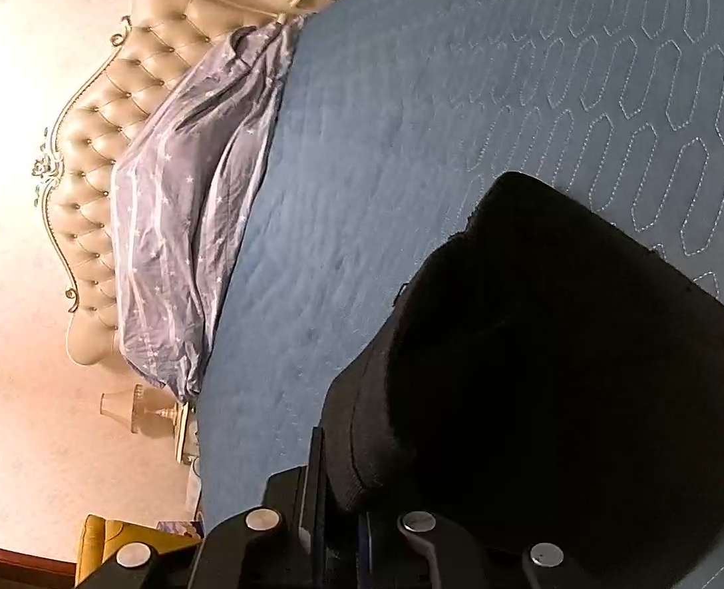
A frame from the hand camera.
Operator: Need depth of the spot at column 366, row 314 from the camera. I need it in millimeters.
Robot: 440 mm.
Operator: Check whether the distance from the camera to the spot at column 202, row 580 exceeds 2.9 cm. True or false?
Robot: True.
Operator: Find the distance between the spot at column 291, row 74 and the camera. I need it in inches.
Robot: 45.7 in.
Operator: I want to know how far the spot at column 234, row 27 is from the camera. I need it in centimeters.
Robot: 140.5 cm.
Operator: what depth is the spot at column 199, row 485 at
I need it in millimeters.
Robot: 1670 mm.
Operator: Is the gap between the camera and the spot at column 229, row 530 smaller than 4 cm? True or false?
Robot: False.
